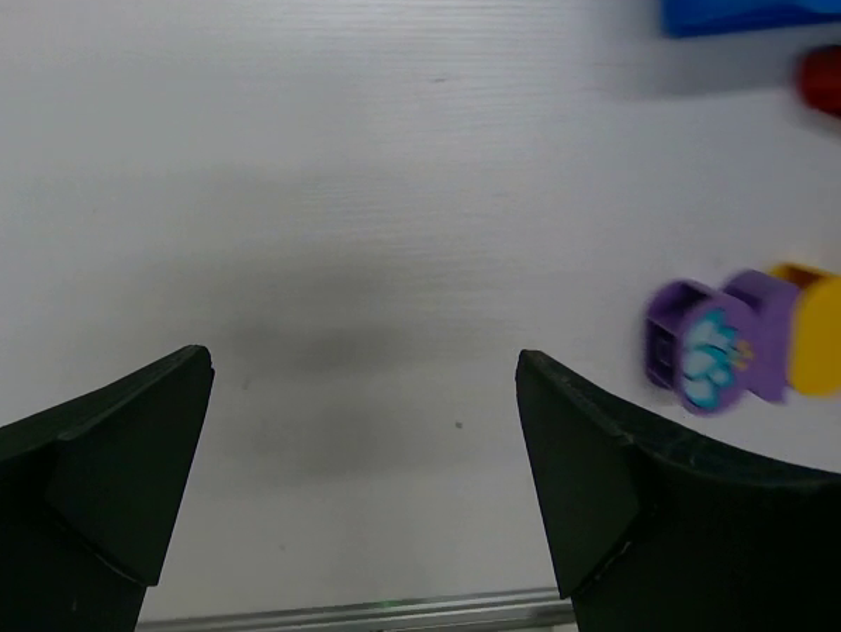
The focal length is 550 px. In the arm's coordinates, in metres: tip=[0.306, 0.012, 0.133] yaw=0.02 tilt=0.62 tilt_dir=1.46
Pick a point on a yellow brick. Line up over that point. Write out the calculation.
Yellow brick: pixel (813, 330)
Going straight down, the gripper lands at: (347, 265)
Error right in the picture ≈ 0.222 m
Error up in the picture ≈ -0.029 m
Picture right, in the arm's axes = (cos(yaw), sin(yaw)) = (cos(0.02), sin(0.02)) = (1.000, 0.020)
Picture up, in the arm's axes = (-sin(yaw), cos(yaw)) = (-0.020, 1.000)
Move = error right × picture right + error up × picture up = 0.222 × (1.000, 0.020) + (-0.029) × (-0.020, 1.000) = (0.223, -0.025) m
Goal = tip + move = (0.306, 0.012) + (0.223, -0.025) = (0.529, -0.013) m
Length of the move = √(0.223² + (-0.025)²) = 0.224 m
Lined up before the move (within 0.02 m)? 0.224 ≥ 0.02, so no
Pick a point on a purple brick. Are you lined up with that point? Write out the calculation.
Purple brick: pixel (709, 344)
Going straight down, the gripper lands at: (347, 265)
Error right in the picture ≈ 0.170 m
Error up in the picture ≈ -0.034 m
Picture right, in the arm's axes = (cos(yaw), sin(yaw)) = (cos(0.02), sin(0.02)) = (1.000, 0.020)
Picture up, in the arm's axes = (-sin(yaw), cos(yaw)) = (-0.020, 1.000)
Move = error right × picture right + error up × picture up = 0.170 × (1.000, 0.020) + (-0.034) × (-0.020, 1.000) = (0.171, -0.031) m
Goal = tip + move = (0.306, 0.012) + (0.171, -0.031) = (0.477, -0.019) m
Length of the move = √(0.171² + (-0.031)²) = 0.174 m
Lined up (within 0.02 m)? 0.174 ≥ 0.02, so no
